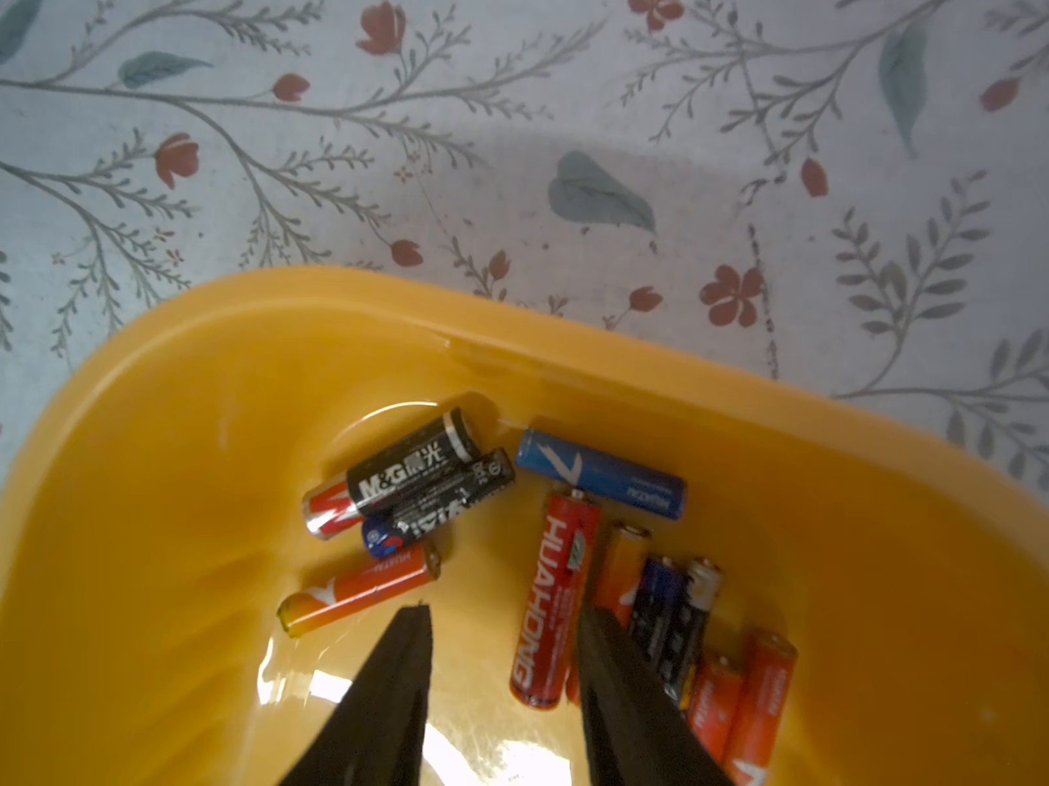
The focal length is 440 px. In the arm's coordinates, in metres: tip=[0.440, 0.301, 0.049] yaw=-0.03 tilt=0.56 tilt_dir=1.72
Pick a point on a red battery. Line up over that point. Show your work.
Red battery: at (556, 598)
Where the gripper would land: (516, 589)
Error right in the picture ~ 0.011 m
Error up in the picture ~ 0.003 m
Picture right, in the arm's axes = (cos(yaw), sin(yaw)) = (cos(-0.03), sin(-0.03)) = (1.000, -0.030)
Picture up, in the arm's axes = (-sin(yaw), cos(yaw)) = (0.030, 1.000)
Move = error right * picture right + error up * picture up = 0.011 * (1.000, -0.030) + 0.003 * (0.030, 1.000) = (0.011, 0.003) m
New position = tip + move = (0.440, 0.301) + (0.011, 0.003) = (0.451, 0.304) m
Distance to move = sqrt(0.011**2 + 0.003**2) = 0.011 m
Lined up already (within 0.02 m)? 0.011 < 0.02, so yes
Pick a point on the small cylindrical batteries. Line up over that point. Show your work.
Small cylindrical batteries: at (417, 468)
Where the gripper would land: (516, 589)
Error right in the picture ~ -0.025 m
Error up in the picture ~ 0.031 m
Picture right, in the arm's axes = (cos(yaw), sin(yaw)) = (cos(-0.03), sin(-0.03)) = (1.000, -0.030)
Picture up, in the arm's axes = (-sin(yaw), cos(yaw)) = (0.030, 1.000)
Move = error right * picture right + error up * picture up = -0.025 * (1.000, -0.030) + 0.031 * (0.030, 1.000) = (-0.024, 0.032) m
New position = tip + move = (0.440, 0.301) + (-0.024, 0.032) = (0.416, 0.333) m
Distance to move = sqrt((-0.024)**2 + 0.032**2) = 0.040 m
Lined up already (within 0.02 m)? 0.040 >= 0.02, so no
